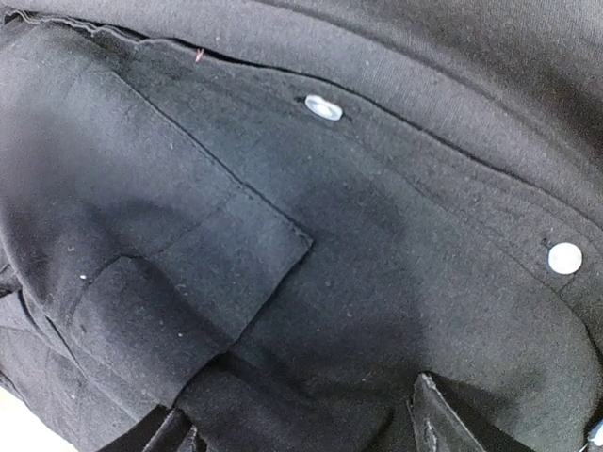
Q1. what's the real distance the spot at (146,298) to the spot at (376,332)
[inches] Reply in plain English.
A1. approx 2.9 in

Q2. Which is the closer of the two, the spot at (221,119) or the spot at (483,395)? Reply in plain English.
A2. The spot at (483,395), I think.

Q3. distance from camera to the spot at (238,348)? [inches] Reply in plain English.
A3. I'd say 3.7 in.

Q4. In this photo, does the spot at (376,332) lie less than 5.5 in from the point the shot was taken from? Write 1 for yes and 0 for no.
A4. 1

Q5. What depth would a depth sensor at the camera report for the spot at (146,298)? [inches] Reply in plain English.
A5. It's roughly 3.6 in from the lens.

